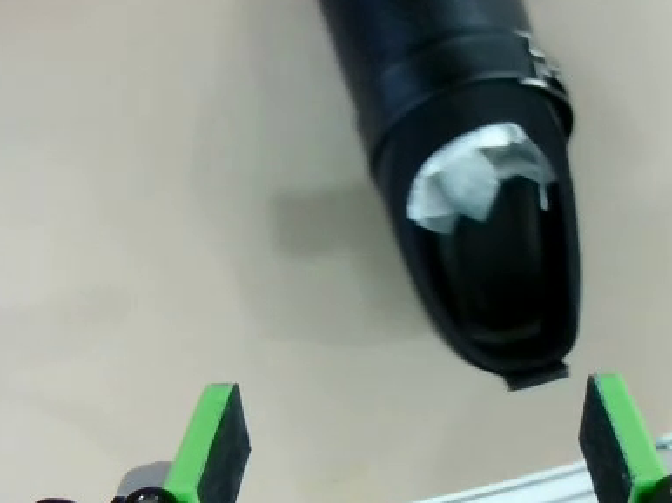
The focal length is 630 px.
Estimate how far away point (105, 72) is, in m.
0.289
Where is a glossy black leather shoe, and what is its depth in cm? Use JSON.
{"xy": [462, 103], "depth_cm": 21.4}
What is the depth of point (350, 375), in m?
0.335
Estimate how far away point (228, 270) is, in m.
0.317
